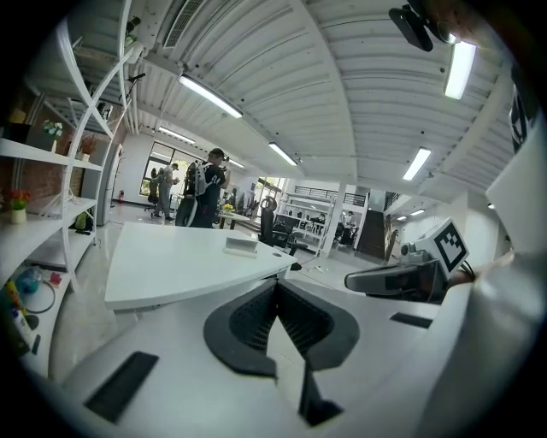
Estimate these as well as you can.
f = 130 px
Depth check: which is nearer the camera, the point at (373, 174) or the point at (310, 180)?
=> the point at (373, 174)
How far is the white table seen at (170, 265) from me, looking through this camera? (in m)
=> 0.32m
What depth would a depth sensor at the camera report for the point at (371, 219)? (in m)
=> 5.39m
